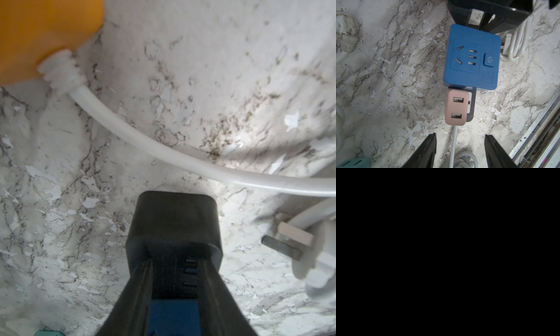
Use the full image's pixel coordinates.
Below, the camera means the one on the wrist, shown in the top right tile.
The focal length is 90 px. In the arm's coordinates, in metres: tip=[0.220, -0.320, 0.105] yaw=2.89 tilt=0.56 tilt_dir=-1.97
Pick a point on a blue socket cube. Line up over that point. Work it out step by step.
Blue socket cube: pixel (471, 58)
Spot straight below the gripper: (455, 116)
Offset right in the image: about 0.012 m
Offset up in the image: about 0.075 m
Image right, in the arm's axes = (cos(yaw), sin(yaw)) = (cos(2.89), sin(2.89)) = (-0.969, 0.249)
Image up, in the arm's axes = (-sin(yaw), cos(yaw)) = (-0.249, -0.969)
Move = offset right * image right + offset up * image up = 0.012 * (-0.969, 0.249) + 0.075 * (-0.249, -0.969) = (-0.030, -0.070) m
Target = tip + move = (0.220, -0.320) + (-0.030, -0.070) = (0.190, -0.390) m
Length of the move = sqrt((-0.030)^2 + (-0.070)^2) = 0.076 m
Already lined up (within 0.02 m)? 0.076 >= 0.02, so no
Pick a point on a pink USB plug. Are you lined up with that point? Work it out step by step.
Pink USB plug: pixel (456, 107)
Spot straight below the gripper: (455, 116)
Offset right in the image: about -0.002 m
Offset up in the image: about 0.027 m
Image right, in the arm's axes = (cos(yaw), sin(yaw)) = (cos(2.89), sin(2.89)) = (-0.969, 0.249)
Image up, in the arm's axes = (-sin(yaw), cos(yaw)) = (-0.249, -0.969)
Move = offset right * image right + offset up * image up = -0.002 * (-0.969, 0.249) + 0.027 * (-0.249, -0.969) = (-0.005, -0.027) m
Target = tip + move = (0.220, -0.320) + (-0.005, -0.027) = (0.215, -0.347) m
Length of the move = sqrt((-0.005)^2 + (-0.027)^2) = 0.027 m
Lined up (within 0.02 m)? 0.027 >= 0.02, so no
